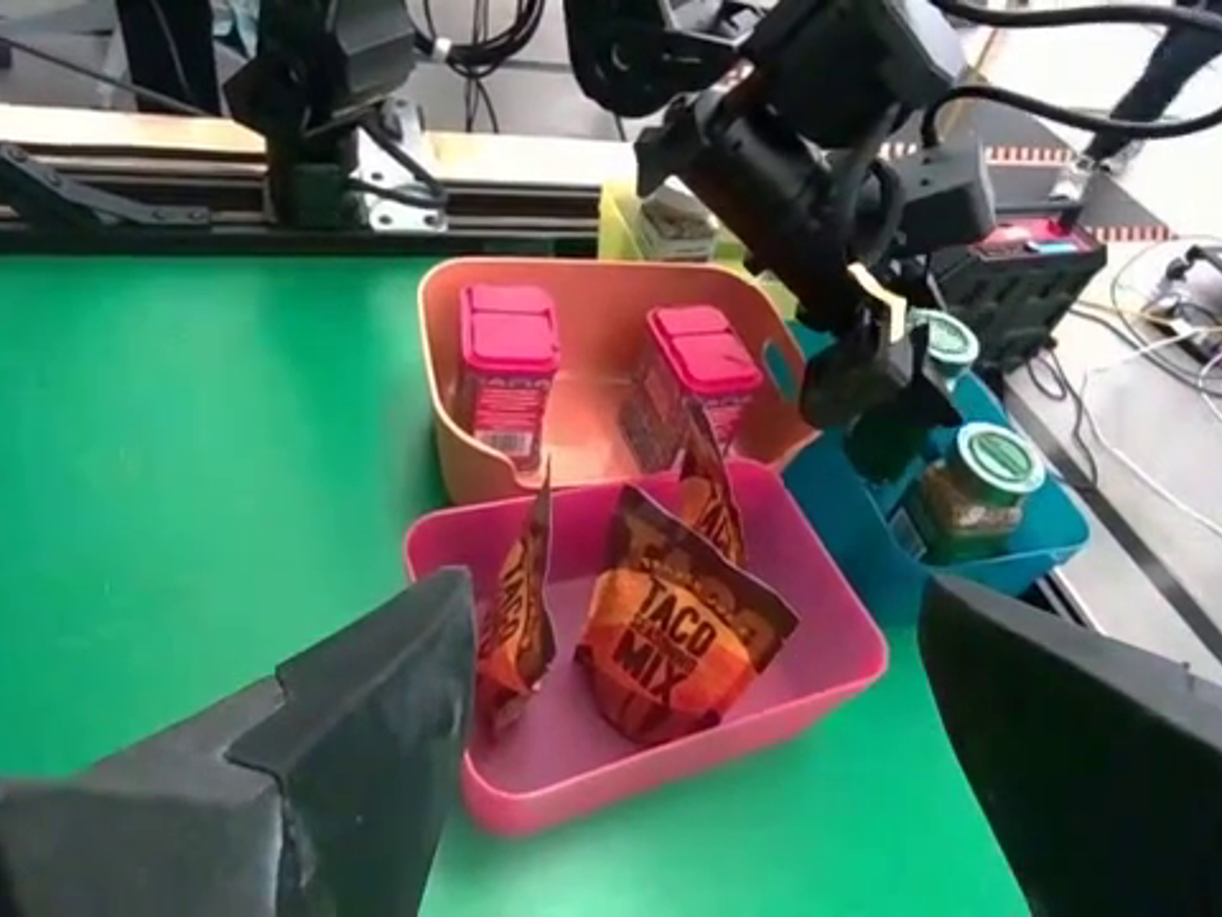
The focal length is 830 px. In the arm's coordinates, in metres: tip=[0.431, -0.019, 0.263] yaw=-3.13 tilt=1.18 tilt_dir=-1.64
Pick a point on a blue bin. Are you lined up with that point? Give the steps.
Blue bin: at (856, 531)
Where the gripper would land, going straight down: below the image
Error right in the image ≈ 0.148 m
Error up in the image ≈ 0.216 m
Image right, in the arm's axes = (cos(yaw), sin(yaw)) = (cos(-3.13), sin(-3.13)) = (-1.000, -0.012)
Image up, in the arm's axes = (-sin(yaw), cos(yaw)) = (0.012, -1.000)
Move = error right · image right + error up · image up = 0.148 · (-1.000, -0.012) + 0.216 · (0.012, -1.000) = (-0.145, -0.218) m
New position = tip + move = (0.431, -0.019) + (-0.145, -0.218) = (0.286, -0.237) m
Distance to move = √((-0.145)² + (-0.218)²) = 0.262 m
Lined up (within 0.02 m)? 0.262 ≥ 0.02, so no
